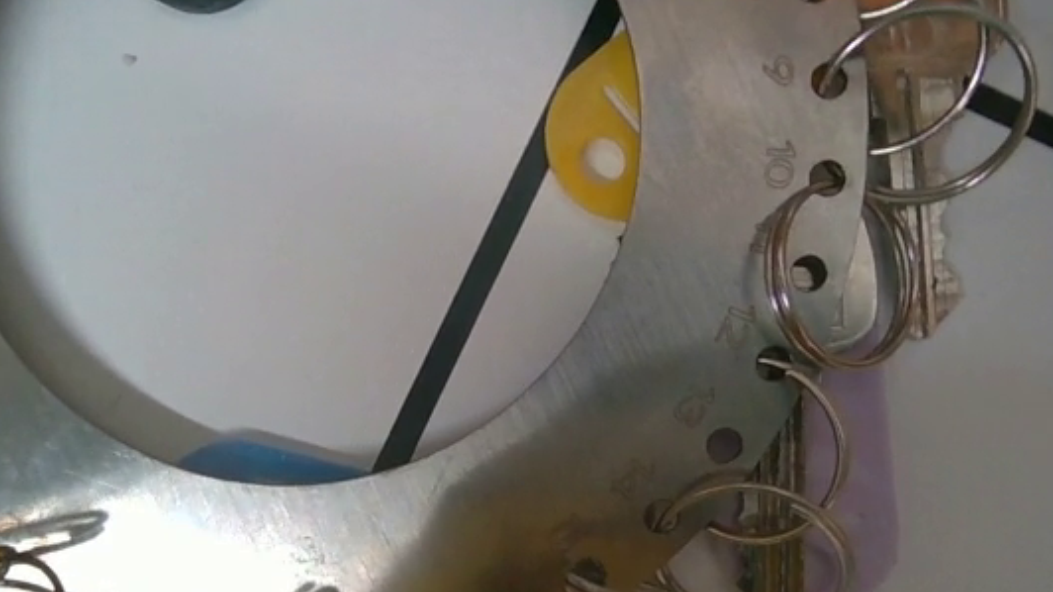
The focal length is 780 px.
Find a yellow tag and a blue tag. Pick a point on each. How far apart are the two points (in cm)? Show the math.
Yellow tag: at (596, 127), depth ≈ 10.1 cm
Blue tag: at (266, 460), depth ≈ 10.2 cm
Gap across the image ≈ 6.1 cm
Depth gap = 10.2 - 10.1 = 0.1 cm
Distance = sqrt(gap across the image^2 + depth gap^2) = sqrt(6.1^2 + 0.1^2) = 6.1 cm
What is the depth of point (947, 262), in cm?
10.1
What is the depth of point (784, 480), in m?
0.099
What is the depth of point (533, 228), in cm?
10.2
